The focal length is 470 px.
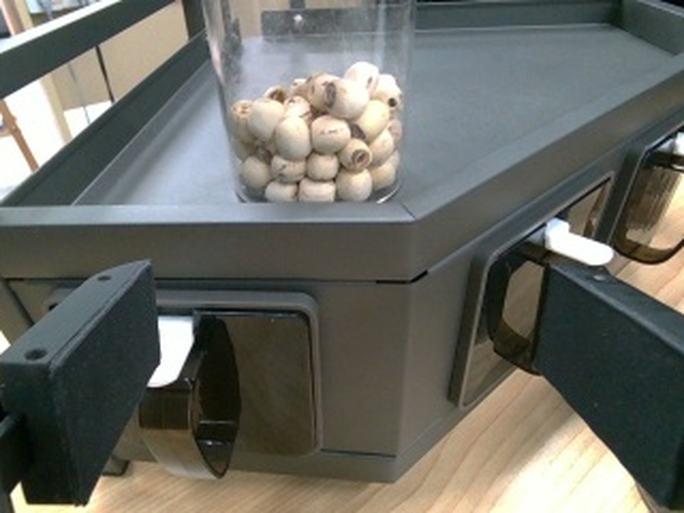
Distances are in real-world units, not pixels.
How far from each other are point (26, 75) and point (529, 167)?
0.510 feet

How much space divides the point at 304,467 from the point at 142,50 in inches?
63.34

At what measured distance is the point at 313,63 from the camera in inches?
4.93

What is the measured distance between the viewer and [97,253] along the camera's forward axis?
11.7 cm

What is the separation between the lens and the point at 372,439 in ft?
0.533

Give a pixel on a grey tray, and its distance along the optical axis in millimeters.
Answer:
(511, 118), 208 millimeters

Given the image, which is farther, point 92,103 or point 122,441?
point 92,103

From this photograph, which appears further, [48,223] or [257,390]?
[257,390]

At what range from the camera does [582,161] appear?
6.38 inches

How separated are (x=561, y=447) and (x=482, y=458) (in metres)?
0.036

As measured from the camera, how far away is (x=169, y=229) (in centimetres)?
11.2

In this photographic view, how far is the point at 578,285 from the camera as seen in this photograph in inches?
3.39

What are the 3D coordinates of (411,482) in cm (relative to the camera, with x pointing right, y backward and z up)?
(2.9, -19.6, -9.4)

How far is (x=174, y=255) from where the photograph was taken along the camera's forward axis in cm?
11.6

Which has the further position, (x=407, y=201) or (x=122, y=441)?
(x=122, y=441)

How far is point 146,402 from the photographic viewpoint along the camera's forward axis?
0.387ft

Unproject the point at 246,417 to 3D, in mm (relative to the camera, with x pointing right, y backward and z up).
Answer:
(-31, -149, -53)

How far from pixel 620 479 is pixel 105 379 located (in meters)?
0.213
